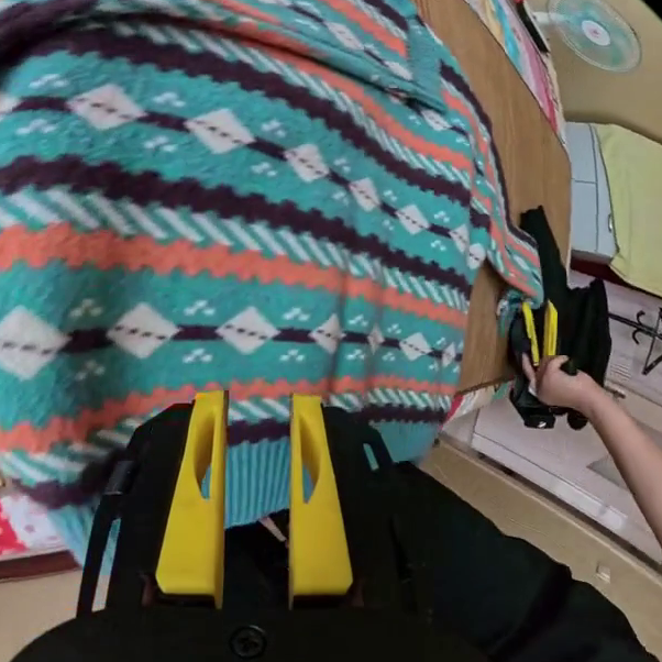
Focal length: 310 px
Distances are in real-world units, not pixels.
spatial distance the spot at (x=87, y=477) to the spot at (x=105, y=452): 2.1 cm.
d(the spot at (x=90, y=467), the spot at (x=58, y=453)): 2.5 cm.
the spot at (x=87, y=477) vs the spot at (x=7, y=394) closest: The spot at (x=7, y=394).
distance from camera to the spot at (x=58, y=453): 12.2 cm.
